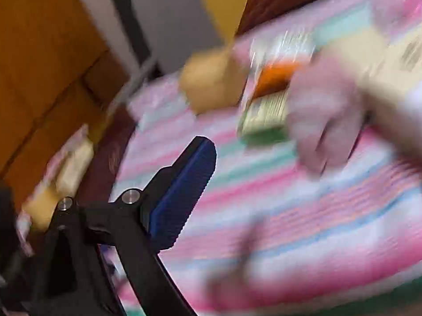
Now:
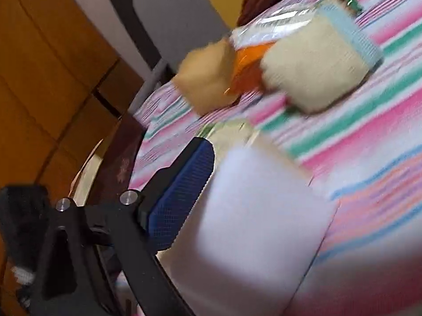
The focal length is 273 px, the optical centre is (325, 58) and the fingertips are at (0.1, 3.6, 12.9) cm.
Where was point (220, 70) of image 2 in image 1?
[224, 77]
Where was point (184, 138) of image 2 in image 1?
[180, 135]
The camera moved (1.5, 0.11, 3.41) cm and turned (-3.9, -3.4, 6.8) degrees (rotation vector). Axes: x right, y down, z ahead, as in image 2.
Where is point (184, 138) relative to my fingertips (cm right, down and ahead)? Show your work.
In image 1: (180, 135)
Lens distortion: large, but it has little effect on this depth
Corrected for the turn = (180, 135) rotated by (3.9, 3.4, -6.8) degrees = (211, 128)
Parallax in x = 211 - 184 = 27 px
Pixels from centre = 211 - 325 = -114 px
Depth = (focal length * move right - pixels from centre * move ahead) / parallax = (273 * 1.5 - (-114) * 3.41) / 27 = (409.5 - (-388.74)) / 27 = 798.24 / 27 = 29.6 cm
Right of the camera: about -17.5 cm
Down from the camera: about 10.1 cm
From the fingertips = (right, down, depth) - fingertips = (-17.5, 10.1, 29.6) - (0.1, 3.6, 12.9) = (-17.6, 6.5, 16.7) cm
Between the fingers? no
